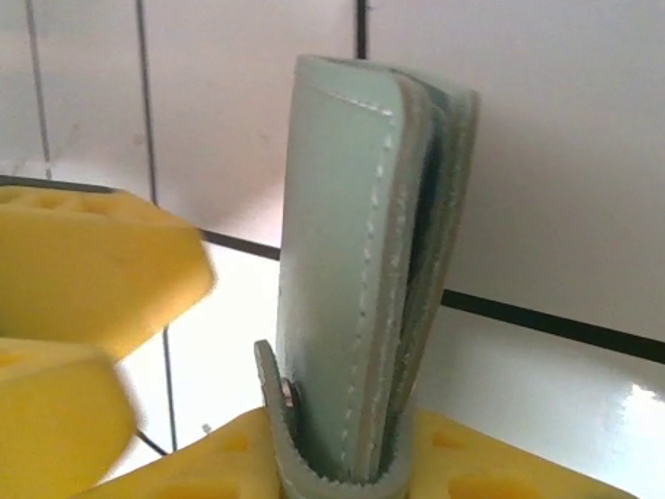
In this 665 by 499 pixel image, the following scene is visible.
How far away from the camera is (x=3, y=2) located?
0.277 meters

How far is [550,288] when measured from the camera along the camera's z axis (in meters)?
0.110

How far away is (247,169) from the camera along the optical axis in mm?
168

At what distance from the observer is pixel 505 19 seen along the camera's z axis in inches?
4.18

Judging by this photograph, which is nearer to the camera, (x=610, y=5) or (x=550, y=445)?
(x=610, y=5)

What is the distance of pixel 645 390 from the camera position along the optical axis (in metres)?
0.102

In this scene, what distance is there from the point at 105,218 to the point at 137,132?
95 millimetres

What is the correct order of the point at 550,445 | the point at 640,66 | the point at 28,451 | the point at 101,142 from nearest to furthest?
the point at 28,451 → the point at 640,66 → the point at 550,445 → the point at 101,142

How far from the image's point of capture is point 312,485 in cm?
6.4

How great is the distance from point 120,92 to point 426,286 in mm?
181

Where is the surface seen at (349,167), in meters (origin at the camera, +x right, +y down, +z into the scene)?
(0.002, -0.010, 0.068)

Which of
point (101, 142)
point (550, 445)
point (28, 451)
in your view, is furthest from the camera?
point (101, 142)

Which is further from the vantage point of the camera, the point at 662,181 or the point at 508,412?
the point at 508,412

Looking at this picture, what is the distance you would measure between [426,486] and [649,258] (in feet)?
0.190

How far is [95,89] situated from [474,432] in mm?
204

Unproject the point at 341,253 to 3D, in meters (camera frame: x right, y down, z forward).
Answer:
(0.001, 0.000, 0.069)

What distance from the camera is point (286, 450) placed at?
73mm

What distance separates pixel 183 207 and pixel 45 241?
0.246 feet

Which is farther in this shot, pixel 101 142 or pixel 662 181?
pixel 101 142

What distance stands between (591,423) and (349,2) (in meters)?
0.103

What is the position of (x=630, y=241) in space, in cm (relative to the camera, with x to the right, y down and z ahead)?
(5.1, -0.1, 9.9)

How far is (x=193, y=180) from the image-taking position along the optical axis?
0.189 metres

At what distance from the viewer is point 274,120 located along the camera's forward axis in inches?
6.13
